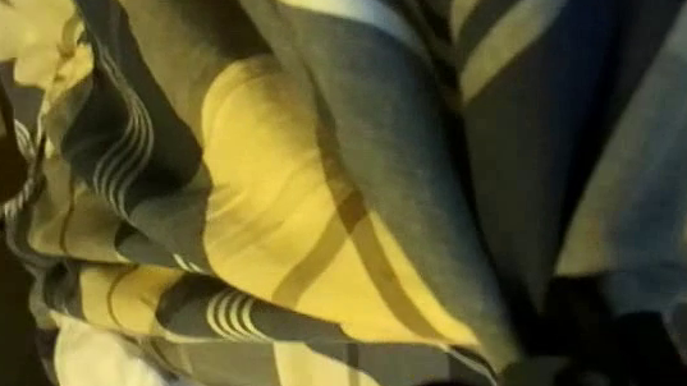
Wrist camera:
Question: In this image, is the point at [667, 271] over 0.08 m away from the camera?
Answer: Yes.

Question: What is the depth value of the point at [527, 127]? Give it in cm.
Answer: 15.2 cm.

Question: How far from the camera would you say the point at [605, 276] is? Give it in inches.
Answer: 6.1 in.

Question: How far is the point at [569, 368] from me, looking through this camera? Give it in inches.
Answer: 5.0 in.

